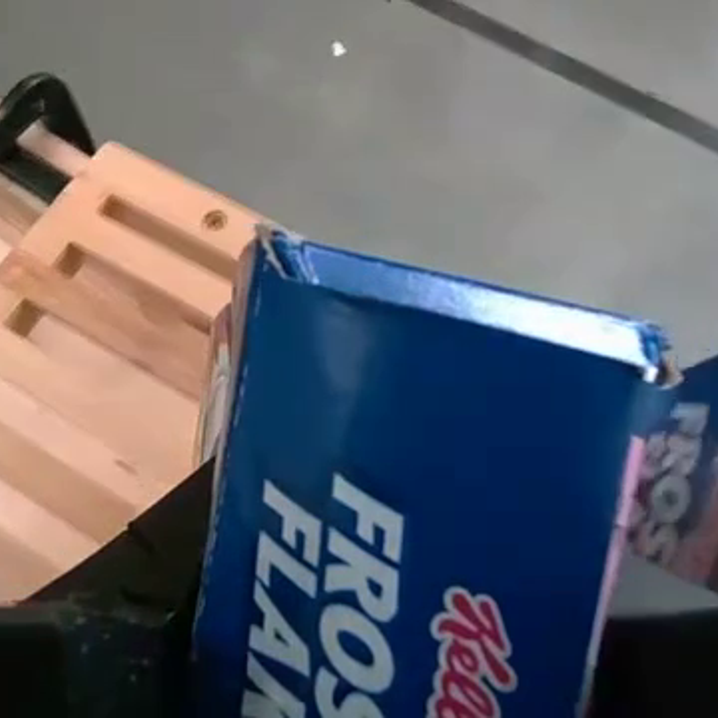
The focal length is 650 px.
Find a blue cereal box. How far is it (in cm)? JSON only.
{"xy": [437, 405], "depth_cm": 5.5}
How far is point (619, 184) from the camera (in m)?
1.471
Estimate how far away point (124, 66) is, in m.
1.597
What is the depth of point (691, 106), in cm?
155.4
